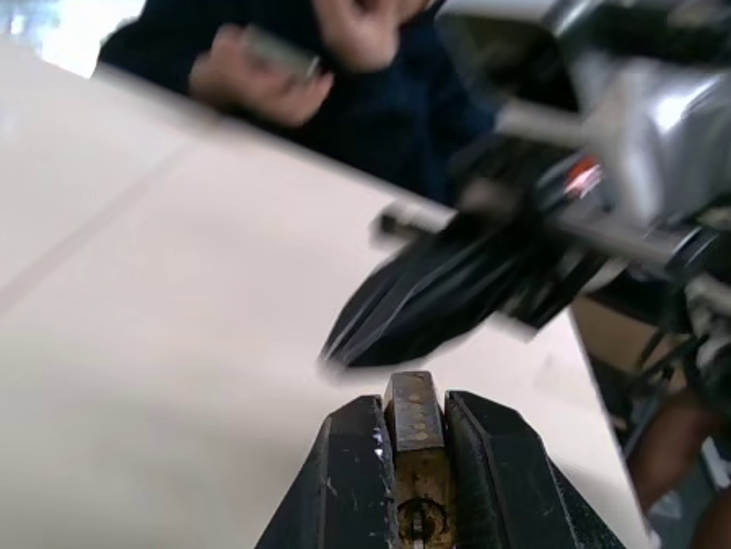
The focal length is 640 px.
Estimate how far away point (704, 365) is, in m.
0.312
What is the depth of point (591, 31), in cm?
15.3
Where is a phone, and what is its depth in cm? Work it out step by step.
Position in the image: (266, 46)
Edge pixels: (245, 38), (318, 73)
Span in the image = √((318 − 245)² + (73 − 38)²) = 81 px
Actual span ≈ 7.5 cm
Distance = focal length × actual span / span in the image = 640 × 7.5 / 81 = 59.3 cm
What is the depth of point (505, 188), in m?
0.190
